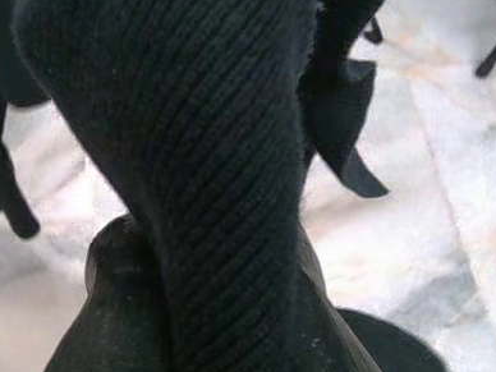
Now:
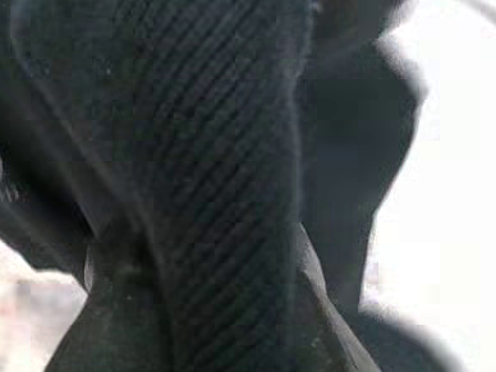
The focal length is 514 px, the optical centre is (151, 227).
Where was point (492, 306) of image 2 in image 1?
[351, 234]
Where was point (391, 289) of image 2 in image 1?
hidden
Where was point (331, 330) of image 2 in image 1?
on the gripper
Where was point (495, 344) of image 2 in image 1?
[353, 262]
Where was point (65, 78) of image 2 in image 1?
on the gripper
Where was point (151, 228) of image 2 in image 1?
on the gripper
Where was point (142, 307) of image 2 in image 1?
on the gripper
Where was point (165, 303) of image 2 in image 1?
on the gripper
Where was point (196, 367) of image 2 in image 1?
on the gripper
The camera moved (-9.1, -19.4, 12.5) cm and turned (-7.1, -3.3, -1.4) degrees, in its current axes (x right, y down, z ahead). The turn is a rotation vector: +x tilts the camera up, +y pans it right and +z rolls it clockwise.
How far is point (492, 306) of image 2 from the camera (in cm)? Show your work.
In image 1: (351, 234)
Lens distortion: small
With the camera's turn undone = (351, 234) rotated by (7.1, 3.3, 1.4) degrees = (388, 175)
Shift in y = 175 - 306 = -131 px
Pixels from centre = 175 - 227 = -52 px
Depth = (focal length * move down - pixels from centre * move ahead) / shift = (514 * (-19.4) - (-52) * 12.5) / (-131) = (-9971.6 - (-650)) / (-131) = -9321.6 / (-131) = 71.2 cm
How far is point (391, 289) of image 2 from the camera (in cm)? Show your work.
In image 1: hidden, so can't triangulate
Estimated depth ≈ 73.1 cm
